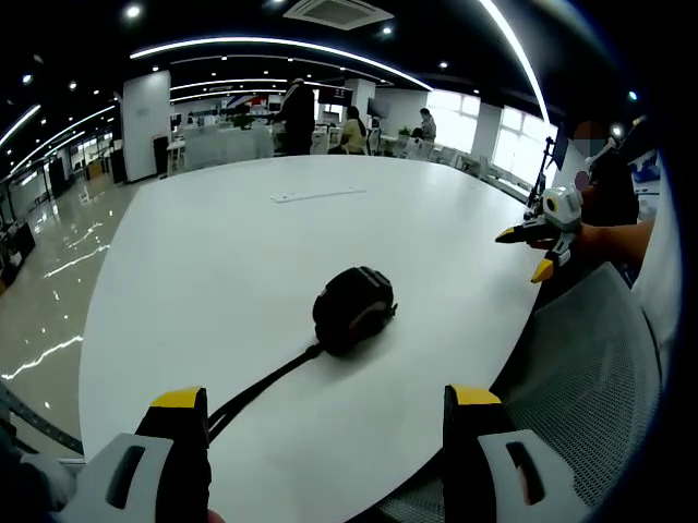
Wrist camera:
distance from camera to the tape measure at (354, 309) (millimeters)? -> Approx. 208 mm.
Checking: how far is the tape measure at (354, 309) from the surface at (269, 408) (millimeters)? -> Approx. 126 mm.
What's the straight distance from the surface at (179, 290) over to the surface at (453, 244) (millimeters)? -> Approx. 551 mm.
